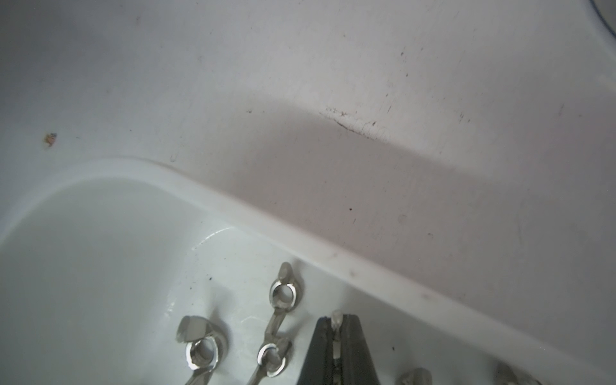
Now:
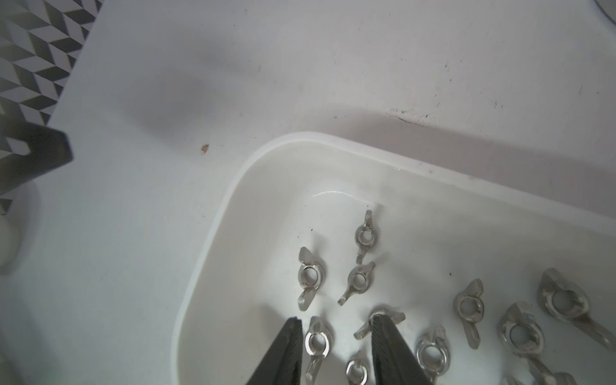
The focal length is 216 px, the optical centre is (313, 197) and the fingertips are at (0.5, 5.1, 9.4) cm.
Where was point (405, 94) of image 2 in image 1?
[347, 88]
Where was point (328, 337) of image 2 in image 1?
out of view
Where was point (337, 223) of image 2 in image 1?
[248, 270]
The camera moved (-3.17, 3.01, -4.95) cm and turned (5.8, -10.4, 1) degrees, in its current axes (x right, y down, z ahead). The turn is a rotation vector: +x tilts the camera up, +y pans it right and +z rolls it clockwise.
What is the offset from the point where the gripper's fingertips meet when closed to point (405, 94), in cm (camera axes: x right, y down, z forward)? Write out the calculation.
Match in image 1: (347, 88)
Lens distortion: small
With the camera's turn undone = (347, 88) rotated by (-5.8, 10.4, -1) degrees = (385, 109)
Parallax in x = 385 - 405 = -20 px
Pixels from centre = 385 - 313 = 72 px
Depth = (focal length * move right - pixels from centre * move ahead) / parallax = (216 * (-3.17) - 72 * (-4.95)) / (-20) = (-684.72 - (-356.4)) / (-20) = -328.32 / (-20) = 16.4 cm
Right of the camera ~ 7.0 cm
Down from the camera ~ -7.3 cm
Offset = (right, down, depth) - fingertips = (7.0, -7.3, 16.4) - (0.5, 5.1, 9.4) = (6.5, -12.4, 7.0) cm
Between the fingers? no
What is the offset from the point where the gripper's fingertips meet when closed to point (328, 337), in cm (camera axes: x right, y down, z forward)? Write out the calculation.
Match in image 1: out of view, so can't triangulate
Depth ~ 14.3 cm
Right of the camera ~ 0.9 cm
Down from the camera ~ 8.7 cm
Offset = (right, down, depth) - fingertips = (0.9, 8.7, 14.3) - (0.5, 5.1, 9.4) = (0.4, 3.6, 4.9) cm
Between the fingers? no
